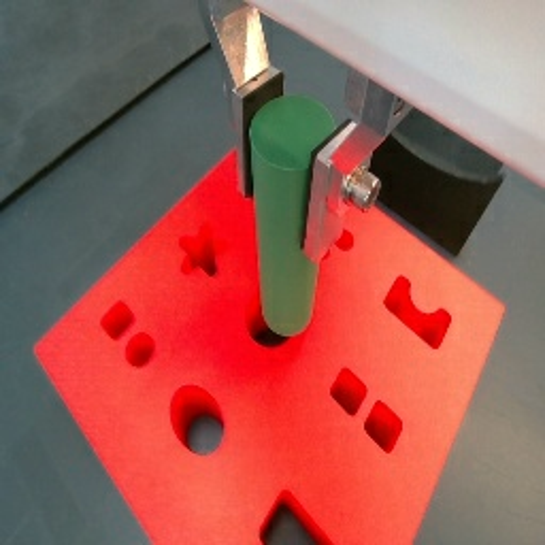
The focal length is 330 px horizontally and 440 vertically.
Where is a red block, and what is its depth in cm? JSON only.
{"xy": [350, 424], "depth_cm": 19.6}
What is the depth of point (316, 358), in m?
0.21
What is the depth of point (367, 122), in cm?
10.5
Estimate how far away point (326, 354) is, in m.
0.21
